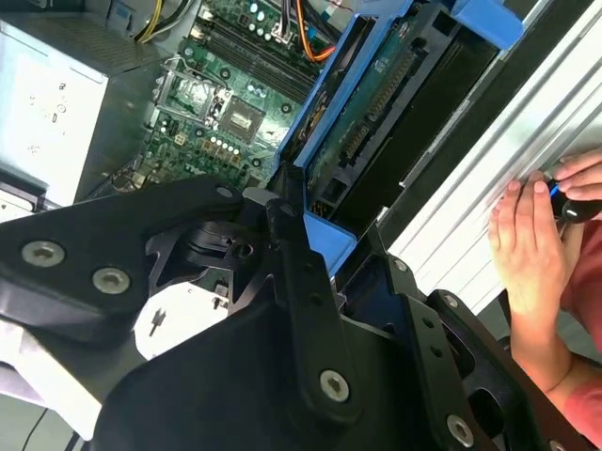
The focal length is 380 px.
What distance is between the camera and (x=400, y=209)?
303 millimetres

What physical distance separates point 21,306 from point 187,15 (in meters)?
0.400

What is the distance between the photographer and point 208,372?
0.209 feet

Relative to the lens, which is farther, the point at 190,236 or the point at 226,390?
the point at 190,236

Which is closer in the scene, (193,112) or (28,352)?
(28,352)

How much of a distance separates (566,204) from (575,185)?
23mm

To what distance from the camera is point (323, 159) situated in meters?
0.139

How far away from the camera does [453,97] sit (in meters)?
0.110

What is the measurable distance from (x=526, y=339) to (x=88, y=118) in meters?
0.634

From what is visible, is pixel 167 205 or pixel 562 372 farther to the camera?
pixel 562 372

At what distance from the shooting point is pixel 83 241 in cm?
7.1

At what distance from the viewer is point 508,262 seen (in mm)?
496

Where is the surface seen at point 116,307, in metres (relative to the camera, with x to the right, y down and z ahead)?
(-0.031, 0.014, 0.063)

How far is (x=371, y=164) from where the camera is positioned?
0.399 ft

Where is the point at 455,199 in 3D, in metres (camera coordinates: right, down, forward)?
(0.207, -0.032, 0.492)

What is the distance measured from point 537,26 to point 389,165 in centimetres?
20.0

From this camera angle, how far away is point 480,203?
494 mm

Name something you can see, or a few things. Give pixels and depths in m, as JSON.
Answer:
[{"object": "disk", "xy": [376, 103], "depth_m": 0.114}]
